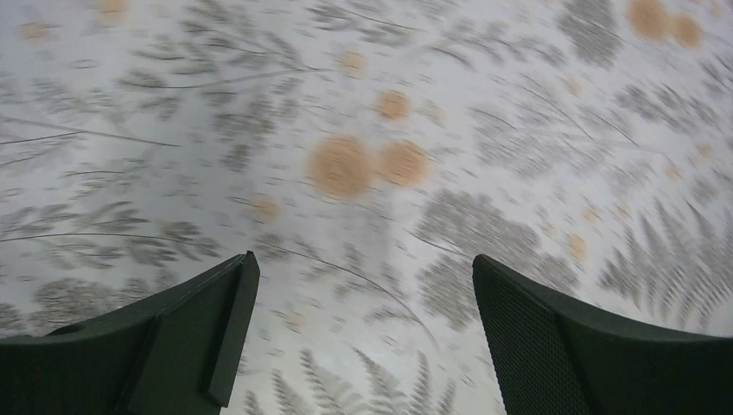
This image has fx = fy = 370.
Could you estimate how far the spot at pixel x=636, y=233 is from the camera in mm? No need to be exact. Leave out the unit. 280
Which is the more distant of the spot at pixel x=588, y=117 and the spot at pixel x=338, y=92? spot at pixel x=588, y=117
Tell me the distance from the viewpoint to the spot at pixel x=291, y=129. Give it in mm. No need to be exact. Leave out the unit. 225
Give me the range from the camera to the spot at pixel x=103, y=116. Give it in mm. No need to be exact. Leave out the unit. 202
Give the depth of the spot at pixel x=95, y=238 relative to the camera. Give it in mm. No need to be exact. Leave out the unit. 196
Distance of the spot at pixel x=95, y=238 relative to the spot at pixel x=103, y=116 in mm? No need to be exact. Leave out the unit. 67
